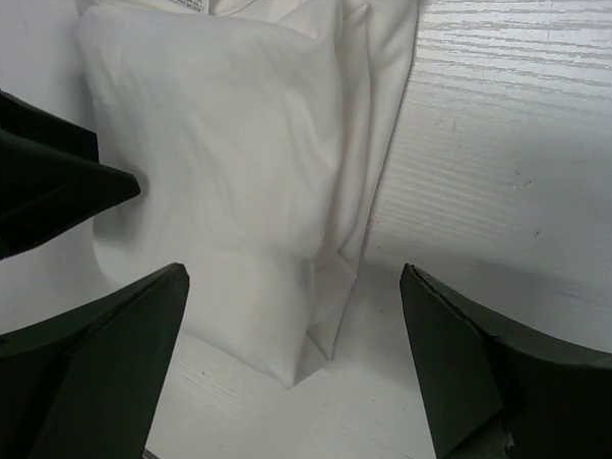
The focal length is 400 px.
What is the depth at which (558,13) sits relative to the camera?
15.5 centimetres

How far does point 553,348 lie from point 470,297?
131mm

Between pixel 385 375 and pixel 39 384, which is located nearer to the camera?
pixel 39 384

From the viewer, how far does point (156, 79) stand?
22.1cm

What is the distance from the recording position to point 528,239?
0.590 ft

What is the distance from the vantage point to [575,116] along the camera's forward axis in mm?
160

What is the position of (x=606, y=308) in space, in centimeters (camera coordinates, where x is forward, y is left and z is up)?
(17.1, -13.2, -3.5)

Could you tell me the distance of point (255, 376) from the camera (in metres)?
0.293

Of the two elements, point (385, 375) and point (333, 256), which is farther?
point (385, 375)

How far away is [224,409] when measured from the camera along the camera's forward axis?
322 mm

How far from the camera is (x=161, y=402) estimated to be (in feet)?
1.206

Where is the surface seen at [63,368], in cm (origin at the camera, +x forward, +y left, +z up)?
(7.6, 4.6, -2.7)

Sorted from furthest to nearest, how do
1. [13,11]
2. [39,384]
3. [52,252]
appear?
[52,252], [13,11], [39,384]

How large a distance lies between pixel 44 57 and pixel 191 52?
210mm

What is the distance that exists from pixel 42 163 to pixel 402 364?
23.1 cm

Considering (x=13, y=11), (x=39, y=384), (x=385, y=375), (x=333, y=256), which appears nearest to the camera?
(x=39, y=384)

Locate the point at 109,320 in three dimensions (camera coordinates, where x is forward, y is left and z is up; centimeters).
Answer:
(9.3, 4.6, -2.1)

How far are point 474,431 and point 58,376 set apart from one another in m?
0.085

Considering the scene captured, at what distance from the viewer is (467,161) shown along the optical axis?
0.607ft

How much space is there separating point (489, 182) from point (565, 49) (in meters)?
0.060

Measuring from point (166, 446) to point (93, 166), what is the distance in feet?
0.939

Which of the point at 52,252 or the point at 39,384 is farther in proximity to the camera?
the point at 52,252

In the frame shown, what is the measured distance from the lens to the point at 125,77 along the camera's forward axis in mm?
235
